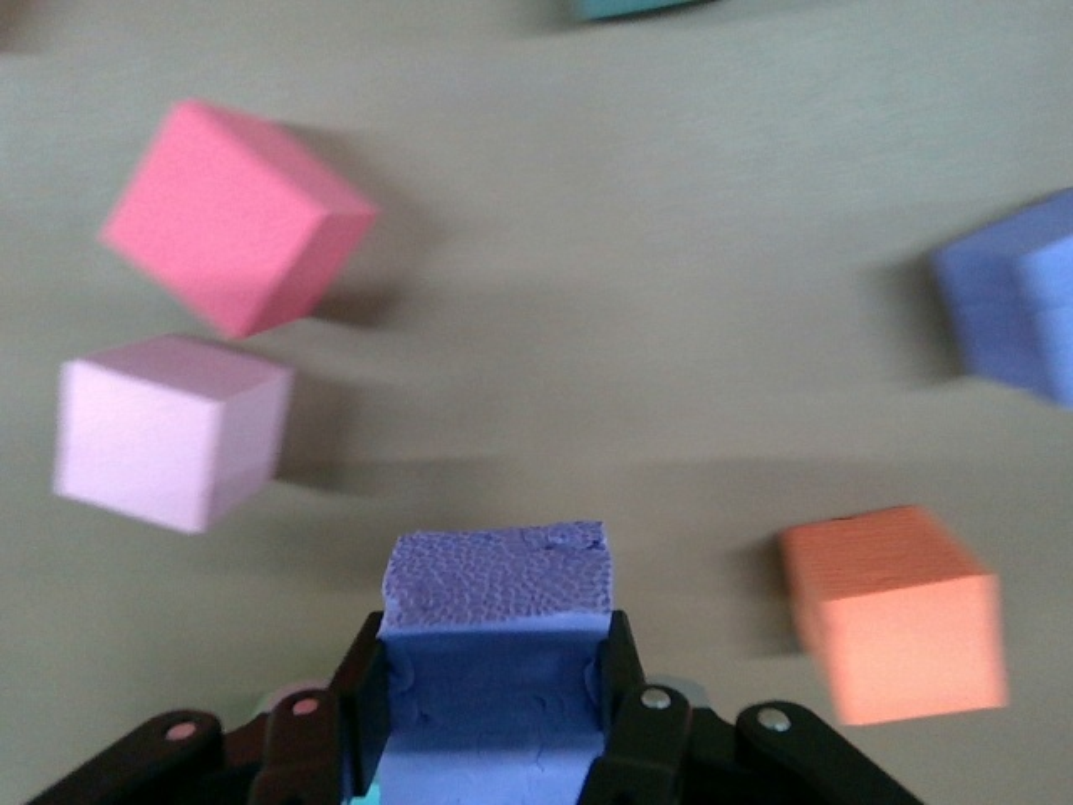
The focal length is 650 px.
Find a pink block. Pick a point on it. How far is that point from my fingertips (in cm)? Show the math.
Where the fingertips would meet: pixel (497, 641), depth ≈ 16.4 cm
Pink block: pixel (228, 213), depth ≈ 21.7 cm
Forward = object depth - fingertip depth = 21.7 - 16.4 = 5.3 cm
Right of the fingertips ≈ -9.4 cm
Down from the fingertips ≈ -12.4 cm
Distance = √(forward² + right² + down²) = √(5.3² + (-9.4)² + (-12.4)²) = 16.4 cm
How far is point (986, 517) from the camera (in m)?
0.294
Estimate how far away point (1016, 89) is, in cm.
24.6
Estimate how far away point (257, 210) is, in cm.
21.6
